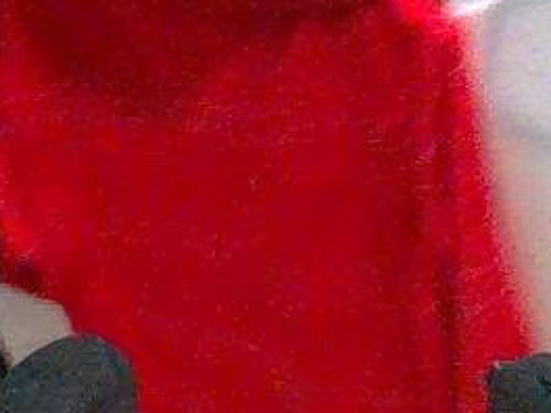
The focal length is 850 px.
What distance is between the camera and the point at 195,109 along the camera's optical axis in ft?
1.30

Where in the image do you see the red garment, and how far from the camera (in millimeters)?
(234,211), 416 millimeters

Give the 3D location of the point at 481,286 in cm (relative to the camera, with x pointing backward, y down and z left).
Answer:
(-31.4, 3.0, -7.5)

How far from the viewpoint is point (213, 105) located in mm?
388

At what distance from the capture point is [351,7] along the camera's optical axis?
0.31 meters

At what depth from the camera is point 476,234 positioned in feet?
1.01

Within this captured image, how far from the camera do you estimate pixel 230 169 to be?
40.2 cm

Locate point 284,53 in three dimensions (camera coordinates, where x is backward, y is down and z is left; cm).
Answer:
(-34.3, -5.9, -0.3)

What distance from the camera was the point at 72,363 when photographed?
85 millimetres

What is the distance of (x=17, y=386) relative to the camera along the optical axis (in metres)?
0.08

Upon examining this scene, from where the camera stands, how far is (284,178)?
0.38 metres

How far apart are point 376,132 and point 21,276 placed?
0.34 meters
